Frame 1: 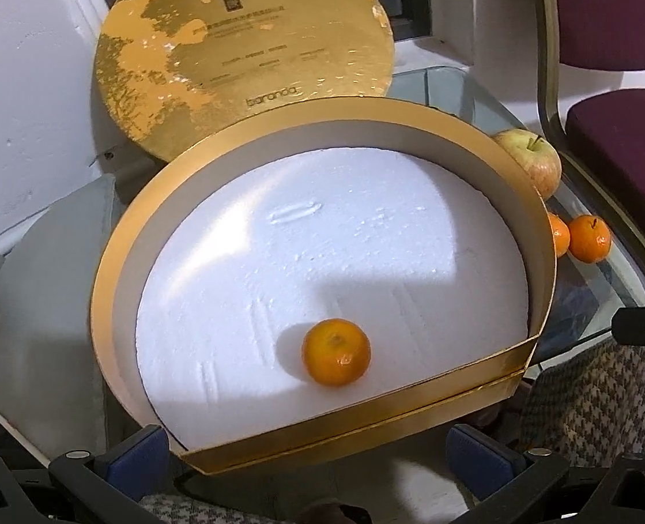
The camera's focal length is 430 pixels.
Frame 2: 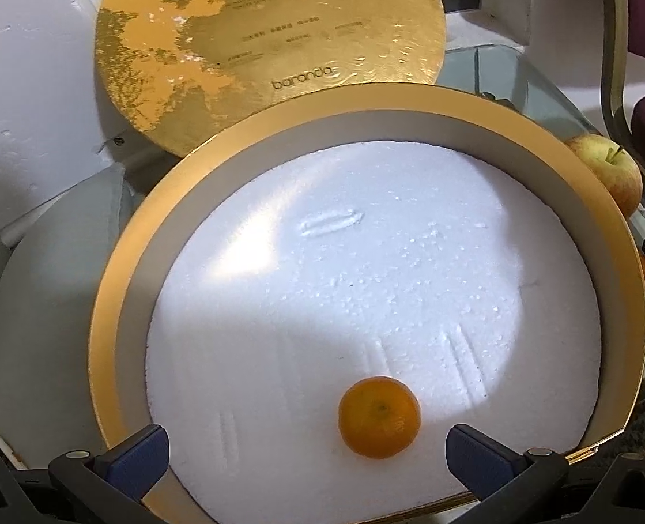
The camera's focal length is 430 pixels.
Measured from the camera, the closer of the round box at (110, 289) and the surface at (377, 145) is the round box at (110, 289).
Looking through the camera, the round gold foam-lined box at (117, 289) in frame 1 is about 34.2 centimetres away.
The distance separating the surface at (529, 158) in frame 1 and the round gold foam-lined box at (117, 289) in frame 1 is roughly 37.5 centimetres.
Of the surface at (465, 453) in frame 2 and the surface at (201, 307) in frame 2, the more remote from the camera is the surface at (201, 307) in frame 2.
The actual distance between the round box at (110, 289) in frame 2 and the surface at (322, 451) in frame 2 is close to 18.8 centimetres.
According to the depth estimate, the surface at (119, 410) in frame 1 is 34.2 centimetres from the camera.
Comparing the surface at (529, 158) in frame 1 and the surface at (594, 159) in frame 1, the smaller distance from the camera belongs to the surface at (529, 158) in frame 1.
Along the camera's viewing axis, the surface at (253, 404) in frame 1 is 29.4 centimetres out.
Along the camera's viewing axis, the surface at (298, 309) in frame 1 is 33.7 centimetres out.
